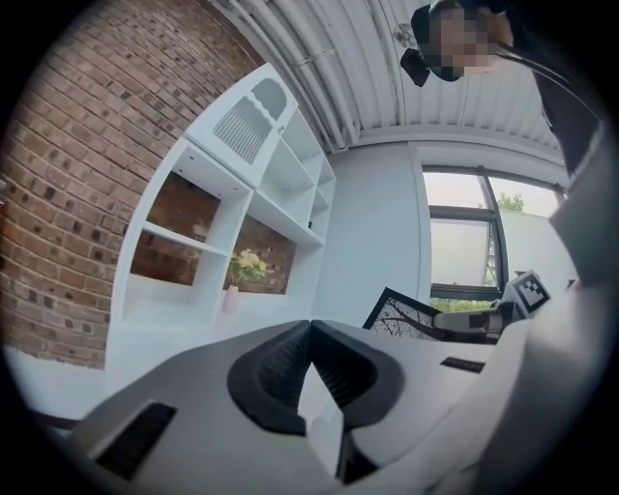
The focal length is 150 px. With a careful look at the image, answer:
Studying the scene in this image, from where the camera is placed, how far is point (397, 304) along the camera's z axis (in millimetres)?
238

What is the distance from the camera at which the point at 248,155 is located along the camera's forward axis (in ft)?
1.468

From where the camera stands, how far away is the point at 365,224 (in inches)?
50.57

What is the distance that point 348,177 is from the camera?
5.043ft

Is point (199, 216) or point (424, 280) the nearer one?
point (199, 216)

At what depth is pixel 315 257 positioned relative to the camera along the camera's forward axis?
1067mm

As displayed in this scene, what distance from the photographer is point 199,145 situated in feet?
0.982

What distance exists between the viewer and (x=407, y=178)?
122.9 cm

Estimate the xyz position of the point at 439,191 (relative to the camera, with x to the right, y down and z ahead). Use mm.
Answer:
(1549, -640, 1318)

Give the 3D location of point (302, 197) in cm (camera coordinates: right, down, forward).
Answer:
(-4.0, -31.0, 90.6)

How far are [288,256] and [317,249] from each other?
28.6 centimetres

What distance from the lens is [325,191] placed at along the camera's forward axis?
120.1 centimetres

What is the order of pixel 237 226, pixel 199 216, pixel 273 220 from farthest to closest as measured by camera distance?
pixel 273 220 → pixel 199 216 → pixel 237 226

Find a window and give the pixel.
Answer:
(464, 251)

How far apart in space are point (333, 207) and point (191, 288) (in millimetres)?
1376

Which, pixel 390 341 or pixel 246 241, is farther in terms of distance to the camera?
pixel 246 241

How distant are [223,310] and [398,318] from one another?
2.101 feet

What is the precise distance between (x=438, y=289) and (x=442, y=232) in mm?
610
